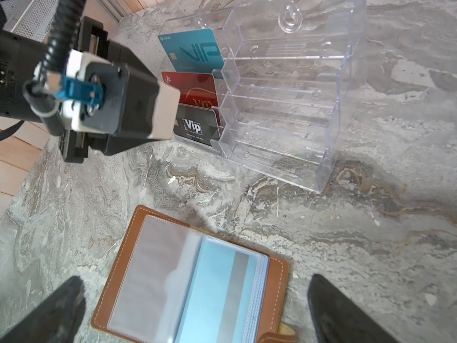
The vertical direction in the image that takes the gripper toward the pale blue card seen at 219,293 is down.
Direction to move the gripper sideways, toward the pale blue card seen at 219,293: right.
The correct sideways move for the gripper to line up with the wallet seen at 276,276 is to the right.
